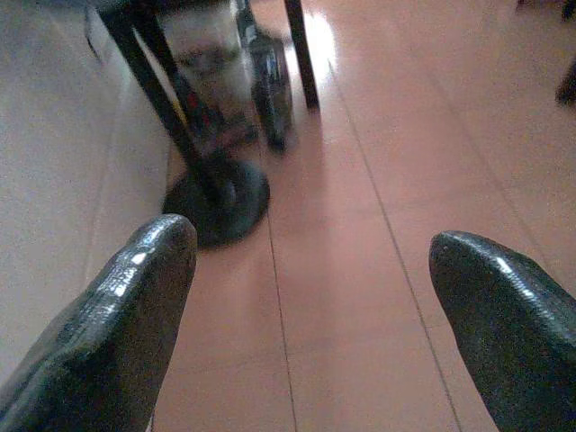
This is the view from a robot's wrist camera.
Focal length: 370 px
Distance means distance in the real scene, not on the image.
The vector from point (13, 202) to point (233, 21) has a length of 0.764 meters.
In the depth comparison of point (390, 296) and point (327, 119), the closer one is point (390, 296).
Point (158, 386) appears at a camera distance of 0.077 meters.
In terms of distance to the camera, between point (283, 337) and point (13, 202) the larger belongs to point (283, 337).
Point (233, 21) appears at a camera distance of 1.003 meters.
